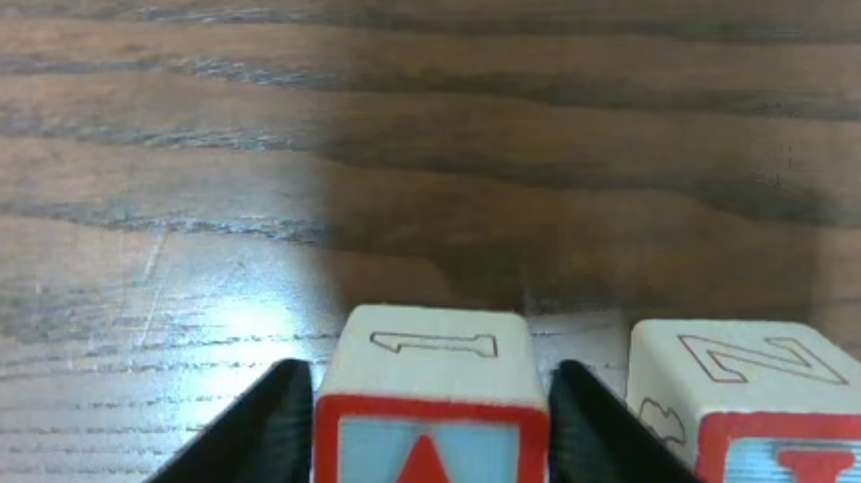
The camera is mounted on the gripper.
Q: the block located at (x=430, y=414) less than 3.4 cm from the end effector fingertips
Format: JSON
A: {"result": true}
